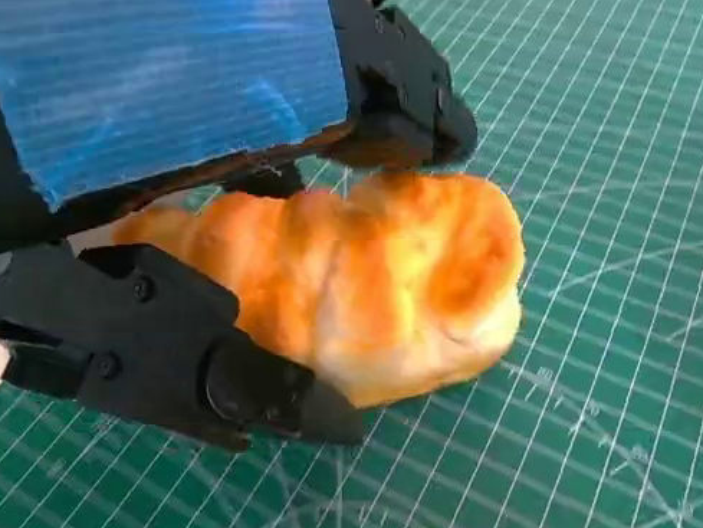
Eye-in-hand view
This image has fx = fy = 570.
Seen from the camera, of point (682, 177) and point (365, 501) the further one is point (682, 177).
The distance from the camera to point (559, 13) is 10.5 inches.
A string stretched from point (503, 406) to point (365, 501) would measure 1.8 inches.
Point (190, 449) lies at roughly 5.8 inches from the camera.
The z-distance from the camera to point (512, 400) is 5.9 inches.
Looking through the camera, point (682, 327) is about 6.3 inches away.
